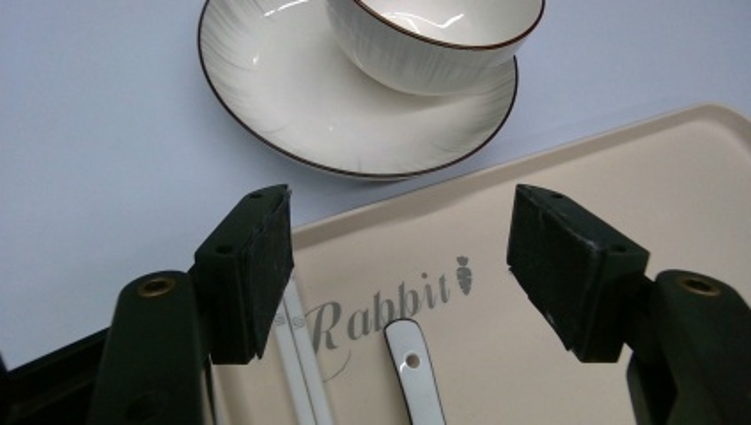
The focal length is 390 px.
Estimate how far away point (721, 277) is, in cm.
22.9
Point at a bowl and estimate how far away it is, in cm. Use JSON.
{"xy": [429, 46], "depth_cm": 16.9}
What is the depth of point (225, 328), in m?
0.074
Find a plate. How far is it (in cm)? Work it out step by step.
Location: (358, 128)
Endpoints: (199, 45), (491, 138)
Size in pixels = sqrt((491 - 199)^2 + (138 - 45)^2) = 306 px
Physical size ≈ 16.0 cm
Depth = focal length * physical size / size in pixels = 390 * 16.0 / 306 = 20.4 cm
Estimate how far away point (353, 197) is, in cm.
21.2
